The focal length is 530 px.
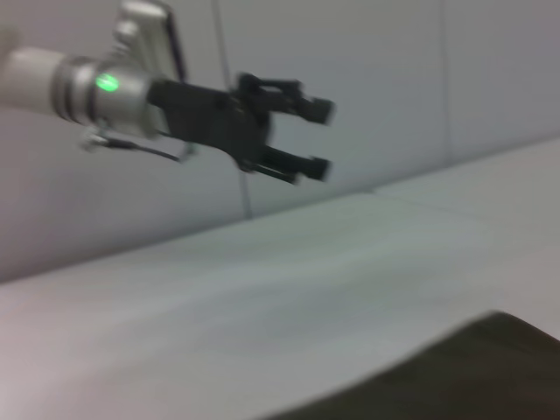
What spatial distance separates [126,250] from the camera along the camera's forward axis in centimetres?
76.9

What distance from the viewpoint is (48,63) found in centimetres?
40.8

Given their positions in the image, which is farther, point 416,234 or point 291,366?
point 416,234

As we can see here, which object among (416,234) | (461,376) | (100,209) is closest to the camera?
(461,376)

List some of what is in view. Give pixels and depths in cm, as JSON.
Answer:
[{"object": "shirt", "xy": [455, 367], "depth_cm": 33.8}]

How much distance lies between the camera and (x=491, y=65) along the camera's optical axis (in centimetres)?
93.3

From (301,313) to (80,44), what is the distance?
473 millimetres

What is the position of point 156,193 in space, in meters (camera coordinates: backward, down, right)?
(-0.766, -0.026, -0.186)

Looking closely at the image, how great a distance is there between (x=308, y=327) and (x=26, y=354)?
0.830ft

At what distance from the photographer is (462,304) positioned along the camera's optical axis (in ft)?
1.41

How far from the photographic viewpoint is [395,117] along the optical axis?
34.94 inches

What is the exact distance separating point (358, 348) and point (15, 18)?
0.58 meters

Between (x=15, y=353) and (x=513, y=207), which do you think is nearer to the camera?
(x=15, y=353)

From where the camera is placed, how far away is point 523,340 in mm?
359

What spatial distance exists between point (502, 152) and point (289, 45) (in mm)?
460

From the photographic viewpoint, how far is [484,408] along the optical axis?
0.977 feet

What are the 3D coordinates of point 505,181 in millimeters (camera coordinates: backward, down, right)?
(-811, -46, 334)

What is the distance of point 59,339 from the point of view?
1.639 ft
